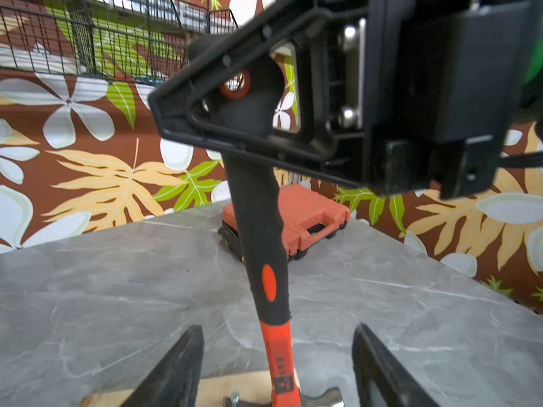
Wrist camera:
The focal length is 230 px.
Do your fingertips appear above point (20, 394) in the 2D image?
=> Yes
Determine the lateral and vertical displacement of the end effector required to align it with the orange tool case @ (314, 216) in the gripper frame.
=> Right by 8.6 cm, down by 17.4 cm
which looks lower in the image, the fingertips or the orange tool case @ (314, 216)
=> The fingertips
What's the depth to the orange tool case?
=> 53.6 cm
